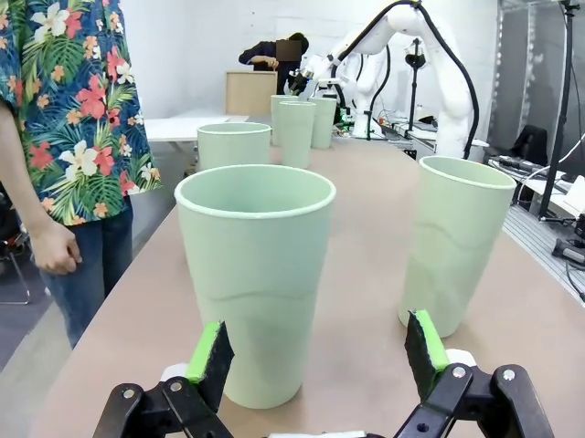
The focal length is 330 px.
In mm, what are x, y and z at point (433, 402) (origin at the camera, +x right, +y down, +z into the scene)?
(38, 48, 76)

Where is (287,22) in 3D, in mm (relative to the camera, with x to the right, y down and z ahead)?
(-79, -2298, 3264)

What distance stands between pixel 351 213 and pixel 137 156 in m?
0.50

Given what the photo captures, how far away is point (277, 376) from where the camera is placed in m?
0.21

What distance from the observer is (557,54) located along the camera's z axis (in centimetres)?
249.2

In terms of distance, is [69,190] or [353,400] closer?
[353,400]

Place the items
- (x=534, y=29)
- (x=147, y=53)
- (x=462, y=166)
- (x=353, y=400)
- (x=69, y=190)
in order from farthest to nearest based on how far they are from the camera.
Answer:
(x=534, y=29)
(x=147, y=53)
(x=69, y=190)
(x=462, y=166)
(x=353, y=400)

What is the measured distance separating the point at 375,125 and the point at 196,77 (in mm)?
2227

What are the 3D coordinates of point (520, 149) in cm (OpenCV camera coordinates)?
(228.2, -77.2, 274.4)

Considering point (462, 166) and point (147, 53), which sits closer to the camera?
point (462, 166)

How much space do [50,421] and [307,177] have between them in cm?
27.4

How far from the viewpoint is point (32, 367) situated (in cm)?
110.9

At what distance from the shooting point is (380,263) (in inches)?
16.65

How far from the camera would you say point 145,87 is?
215.4cm

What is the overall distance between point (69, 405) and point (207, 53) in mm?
3773

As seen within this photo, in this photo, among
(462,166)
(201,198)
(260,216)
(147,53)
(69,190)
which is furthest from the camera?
(147,53)

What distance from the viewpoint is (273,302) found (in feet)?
0.57

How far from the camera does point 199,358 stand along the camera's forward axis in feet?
0.35

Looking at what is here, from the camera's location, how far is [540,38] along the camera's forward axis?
270.5 cm

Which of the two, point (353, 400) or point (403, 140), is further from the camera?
point (403, 140)

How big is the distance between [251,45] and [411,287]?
3721mm

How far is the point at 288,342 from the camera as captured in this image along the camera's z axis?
0.643ft

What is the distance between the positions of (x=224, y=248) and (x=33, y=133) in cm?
56.8
